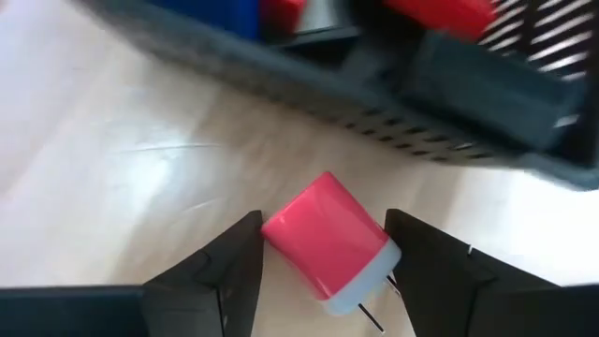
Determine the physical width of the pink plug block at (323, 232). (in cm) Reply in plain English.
To grasp the pink plug block at (323, 232), the gripper must open about 3.5 centimetres.
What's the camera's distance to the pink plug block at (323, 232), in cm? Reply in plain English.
The pink plug block at (323, 232) sits 8.7 centimetres from the camera.
